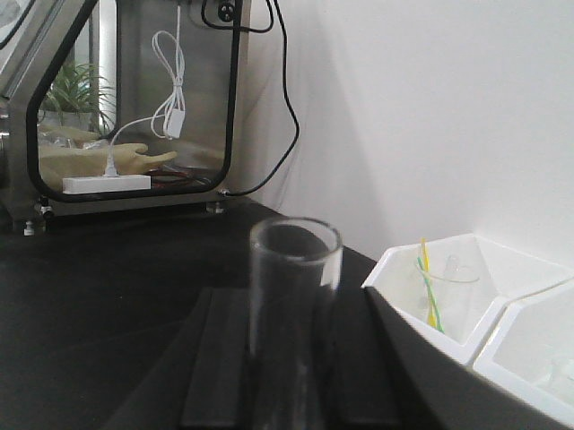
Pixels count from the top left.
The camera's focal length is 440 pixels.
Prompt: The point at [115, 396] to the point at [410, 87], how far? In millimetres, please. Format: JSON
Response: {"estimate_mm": 649}

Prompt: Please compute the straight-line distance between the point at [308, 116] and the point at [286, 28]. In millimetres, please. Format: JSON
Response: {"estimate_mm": 230}

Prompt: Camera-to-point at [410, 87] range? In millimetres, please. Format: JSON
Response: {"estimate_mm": 784}

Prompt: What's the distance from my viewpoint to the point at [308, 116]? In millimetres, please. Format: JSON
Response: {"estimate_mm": 1002}

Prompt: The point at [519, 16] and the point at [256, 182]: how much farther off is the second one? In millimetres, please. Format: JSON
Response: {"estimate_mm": 520}

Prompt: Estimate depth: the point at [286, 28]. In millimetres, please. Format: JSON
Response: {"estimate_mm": 1055}

